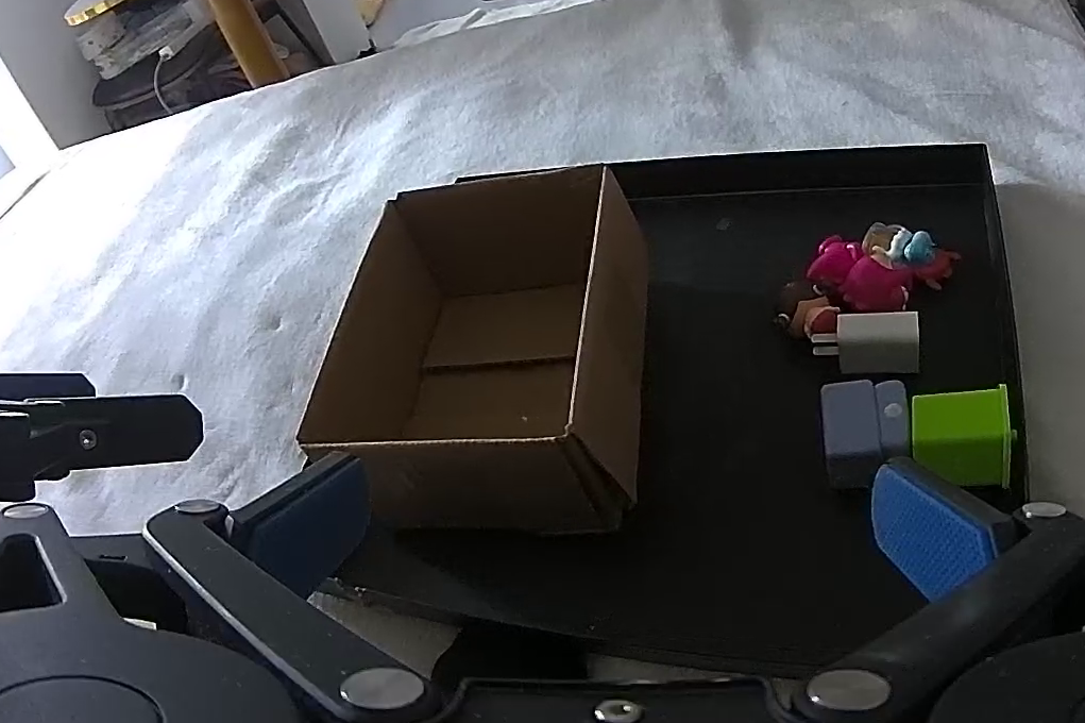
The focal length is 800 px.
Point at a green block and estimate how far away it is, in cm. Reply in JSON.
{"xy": [959, 435], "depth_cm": 32.9}
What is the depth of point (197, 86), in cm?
153.3
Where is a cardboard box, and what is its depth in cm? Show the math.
Position in the image: (480, 373)
Opposite edges: (332, 341), (642, 352)
Apparent size = sqrt((642 - 332)^2 + (352 - 341)^2) = 310 px
Real size: about 16.8 cm
Depth = focal length * real size / apparent size = 800 * 16.8 / 310 = 43.4 cm
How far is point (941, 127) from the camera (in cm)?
55.4
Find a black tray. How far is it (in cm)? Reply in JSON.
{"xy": [741, 565], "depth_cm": 35.4}
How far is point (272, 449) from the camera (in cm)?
49.2
